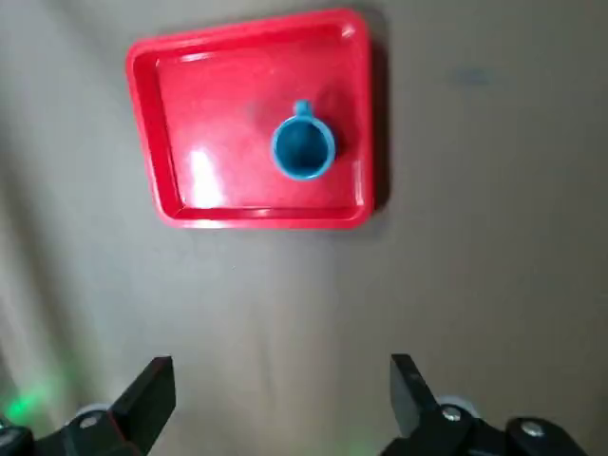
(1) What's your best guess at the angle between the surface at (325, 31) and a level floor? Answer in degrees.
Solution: Roughly 70°.
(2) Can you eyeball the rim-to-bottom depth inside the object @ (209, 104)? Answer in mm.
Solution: Roughly 32 millimeters.
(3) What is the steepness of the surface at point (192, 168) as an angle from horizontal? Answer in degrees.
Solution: Roughly 1°.
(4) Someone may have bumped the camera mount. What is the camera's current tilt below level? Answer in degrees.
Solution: Roughly 66°.
